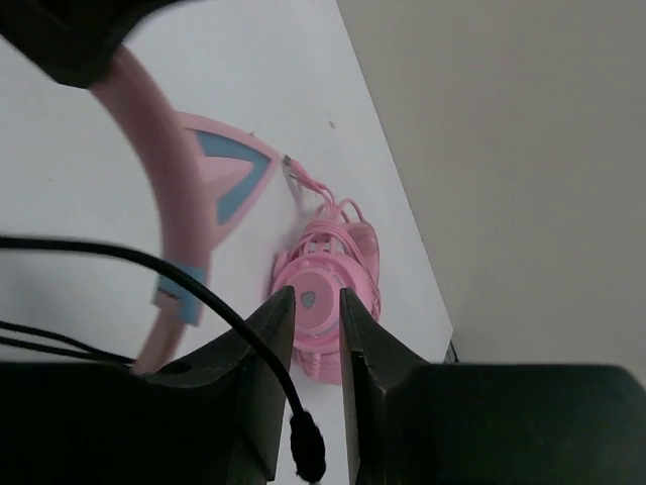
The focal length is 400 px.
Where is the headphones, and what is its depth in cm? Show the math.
Location: (335, 255)
Edges: (317, 380), (335, 201)
Apparent size = √((335 - 317)² + (380 - 201)²) = 180 px
Real size ≈ 19.0 cm
Depth = focal length · real size / apparent size = 400 · 19.0 / 180 = 42.2 cm
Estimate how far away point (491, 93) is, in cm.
57.7
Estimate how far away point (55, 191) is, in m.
0.275
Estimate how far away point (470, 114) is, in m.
0.607
